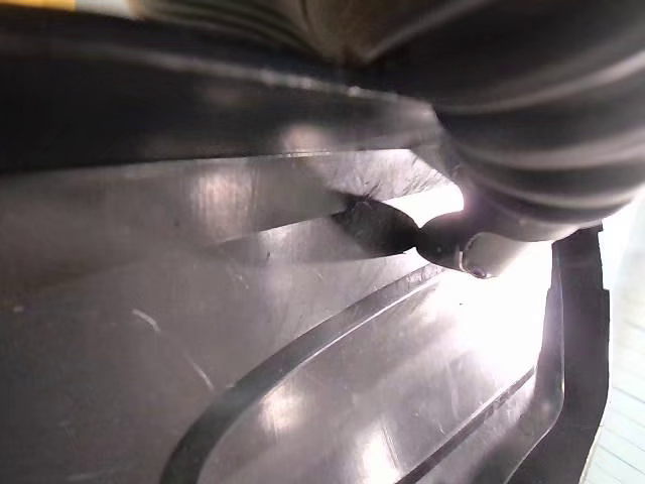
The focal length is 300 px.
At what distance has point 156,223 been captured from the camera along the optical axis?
0.212ft

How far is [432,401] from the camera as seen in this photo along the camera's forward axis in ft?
0.429

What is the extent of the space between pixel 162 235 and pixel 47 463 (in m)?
0.053

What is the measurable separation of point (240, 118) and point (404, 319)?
0.088 m

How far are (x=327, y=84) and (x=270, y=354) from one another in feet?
0.233

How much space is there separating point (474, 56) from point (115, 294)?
0.263 feet

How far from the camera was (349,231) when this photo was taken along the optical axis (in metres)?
0.092

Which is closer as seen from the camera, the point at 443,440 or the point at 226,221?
the point at 226,221

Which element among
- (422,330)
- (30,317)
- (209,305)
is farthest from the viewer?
(422,330)

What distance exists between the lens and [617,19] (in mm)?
32

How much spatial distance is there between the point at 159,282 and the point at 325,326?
4.8 centimetres

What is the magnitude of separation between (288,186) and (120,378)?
2.32 inches

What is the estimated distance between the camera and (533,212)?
69 millimetres

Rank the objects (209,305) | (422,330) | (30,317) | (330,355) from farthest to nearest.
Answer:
(422,330)
(330,355)
(209,305)
(30,317)

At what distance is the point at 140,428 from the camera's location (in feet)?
0.240

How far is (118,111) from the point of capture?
0.049 meters

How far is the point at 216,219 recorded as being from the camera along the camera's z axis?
72 millimetres

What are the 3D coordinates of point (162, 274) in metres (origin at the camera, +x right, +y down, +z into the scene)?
(-0.039, 0.006, 0.070)

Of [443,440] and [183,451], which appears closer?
[183,451]

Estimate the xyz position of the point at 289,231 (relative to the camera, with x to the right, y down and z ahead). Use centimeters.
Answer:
(-1.1, -0.5, 8.3)

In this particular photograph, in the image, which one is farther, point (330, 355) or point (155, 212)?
point (330, 355)

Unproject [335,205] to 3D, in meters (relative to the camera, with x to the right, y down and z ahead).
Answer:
(0.001, -0.013, 0.086)

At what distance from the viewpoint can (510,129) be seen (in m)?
0.055
